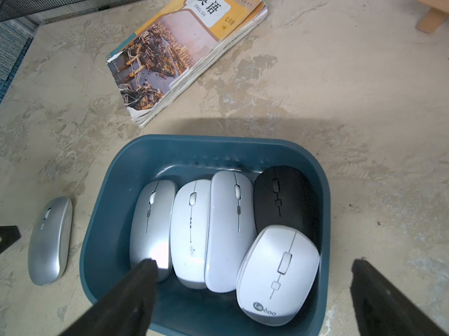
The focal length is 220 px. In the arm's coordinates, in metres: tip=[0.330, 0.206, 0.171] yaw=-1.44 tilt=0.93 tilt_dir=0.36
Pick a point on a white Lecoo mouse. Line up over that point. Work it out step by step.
White Lecoo mouse: pixel (278, 274)
Spot straight below the gripper: (288, 267)
Gap right in the image ~ -0.009 m
Gap up in the image ~ -0.006 m
Image right, in the arm's axes = (cos(yaw), sin(yaw)) = (cos(-1.44), sin(-1.44)) = (0.130, -0.991)
Image up, in the arm's axes = (-sin(yaw), cos(yaw)) = (0.991, 0.130)
Move = gap right * image right + gap up * image up = -0.009 * (0.130, -0.991) + (-0.006) * (0.991, 0.130) = (-0.007, 0.008) m
Goal = tip + move = (0.330, 0.206) + (-0.007, 0.008) = (0.323, 0.214) m
Length of the move = sqrt((-0.007)**2 + 0.008**2) = 0.011 m
Lined up before moving (within 0.02 m)? 0.011 < 0.02, so yes
